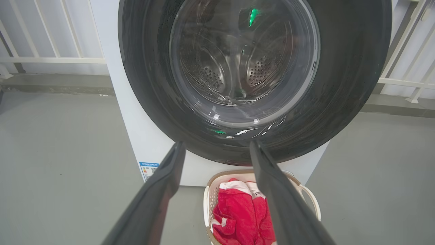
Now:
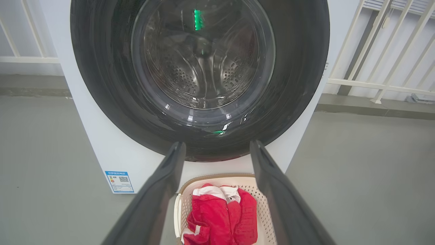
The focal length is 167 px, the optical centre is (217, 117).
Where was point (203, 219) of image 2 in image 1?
[228, 212]
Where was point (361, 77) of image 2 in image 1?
[396, 74]
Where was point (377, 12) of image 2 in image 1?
[416, 3]
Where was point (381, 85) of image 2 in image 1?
[419, 83]
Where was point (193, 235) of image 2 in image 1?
[220, 226]
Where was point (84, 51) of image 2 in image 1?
[129, 52]
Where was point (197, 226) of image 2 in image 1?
[224, 219]
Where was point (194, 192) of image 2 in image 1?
[221, 186]
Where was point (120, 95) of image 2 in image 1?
[158, 92]
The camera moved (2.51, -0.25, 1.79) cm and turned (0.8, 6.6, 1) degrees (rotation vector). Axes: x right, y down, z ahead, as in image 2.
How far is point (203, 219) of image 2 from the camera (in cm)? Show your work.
In image 1: (228, 212)
Lens distortion: small
Corrected for the turn = (228, 212) rotated by (-0.8, -6.6, -1) degrees = (210, 215)
Disparity in x = 210 - 203 = 7 px, too small to triangulate
Depth: about 49.0 cm
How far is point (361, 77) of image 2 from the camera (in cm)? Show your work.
In image 1: (396, 74)
Lens distortion: too large to triangulate
Depth: about 146.3 cm
